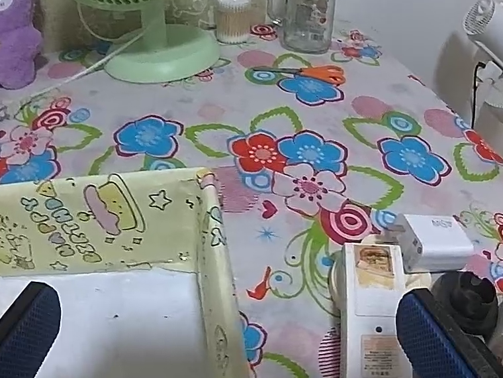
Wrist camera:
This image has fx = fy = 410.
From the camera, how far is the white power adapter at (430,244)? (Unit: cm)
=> 27
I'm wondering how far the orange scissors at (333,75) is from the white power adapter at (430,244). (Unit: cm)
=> 33
